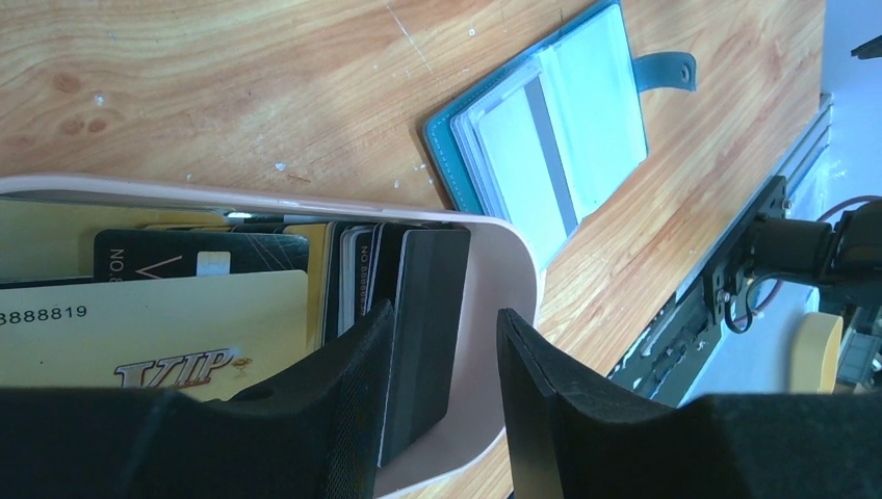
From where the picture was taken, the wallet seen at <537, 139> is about 21.5 centimetres away.
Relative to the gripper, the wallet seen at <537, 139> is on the right.
